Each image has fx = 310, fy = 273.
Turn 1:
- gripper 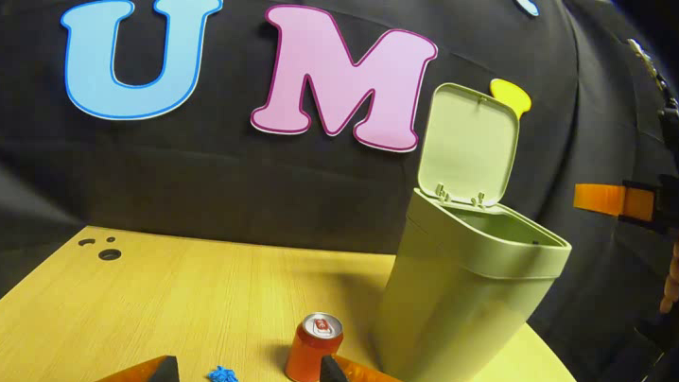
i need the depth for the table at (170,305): 16.7in
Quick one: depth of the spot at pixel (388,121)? 24.9in
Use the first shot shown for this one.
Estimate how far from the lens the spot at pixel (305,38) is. 20.7in
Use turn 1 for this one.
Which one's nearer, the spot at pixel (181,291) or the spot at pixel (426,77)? the spot at pixel (181,291)
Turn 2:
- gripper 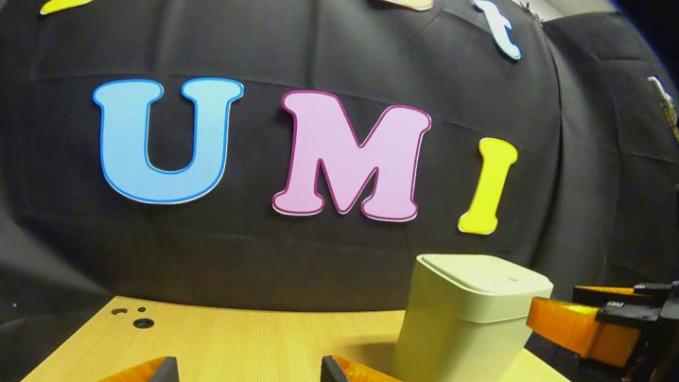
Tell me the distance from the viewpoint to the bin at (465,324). 13.4in
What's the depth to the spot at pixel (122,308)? 22.7in
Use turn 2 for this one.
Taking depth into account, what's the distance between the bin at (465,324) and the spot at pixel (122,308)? 30.7in
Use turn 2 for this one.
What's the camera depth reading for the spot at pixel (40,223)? 18.0in
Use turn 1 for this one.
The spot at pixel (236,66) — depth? 20.3in
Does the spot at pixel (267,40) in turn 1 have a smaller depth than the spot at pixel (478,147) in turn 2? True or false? true
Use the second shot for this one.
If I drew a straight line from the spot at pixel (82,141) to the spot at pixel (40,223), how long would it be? 10.6in
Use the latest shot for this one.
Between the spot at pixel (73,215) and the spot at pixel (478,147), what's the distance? 40.4in
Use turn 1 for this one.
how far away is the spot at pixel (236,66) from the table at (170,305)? 20.5in
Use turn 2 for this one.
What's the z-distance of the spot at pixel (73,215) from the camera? 19.6in
